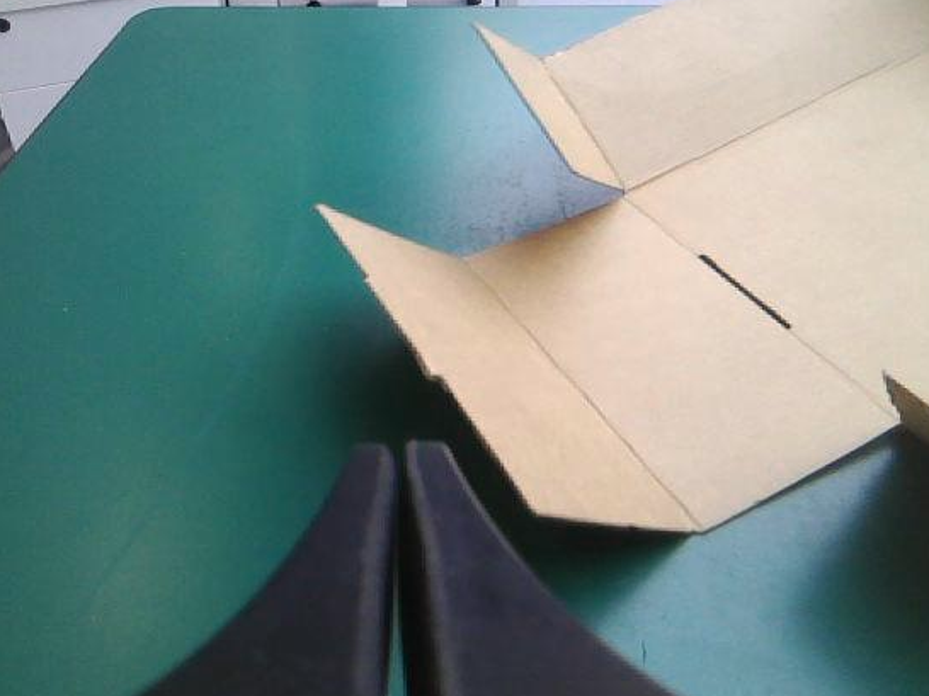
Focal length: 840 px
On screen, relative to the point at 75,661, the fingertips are higher.
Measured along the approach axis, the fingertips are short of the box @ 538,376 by 22.7 cm.
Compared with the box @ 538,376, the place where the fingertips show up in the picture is lower.
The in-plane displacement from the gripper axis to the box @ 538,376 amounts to 6.2 cm to the right and 9.6 cm down.
